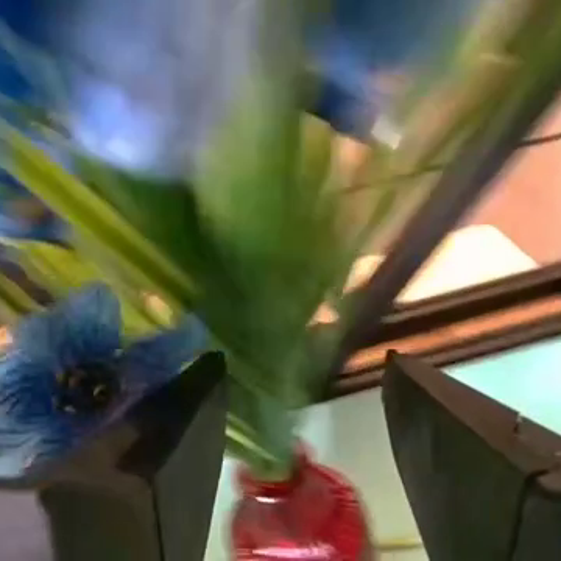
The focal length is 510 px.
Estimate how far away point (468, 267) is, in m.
0.444
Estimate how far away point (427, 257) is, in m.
0.307
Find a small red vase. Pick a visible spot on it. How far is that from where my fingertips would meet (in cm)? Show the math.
Where the fingertips would meet: pixel (306, 373), depth ≈ 11.0 cm
Small red vase: pixel (293, 515), depth ≈ 17.9 cm
Ahead = object depth - fingertip depth = 17.9 - 11.0 = 6.9 cm
Right of the fingertips ≈ 0.2 cm
Down from the fingertips ≈ 6.3 cm
Straight-line distance = √(ahead² + right² + down²) = √(6.9² + 0.2² + 6.3²) = 9.3 cm
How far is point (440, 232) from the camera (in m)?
0.298
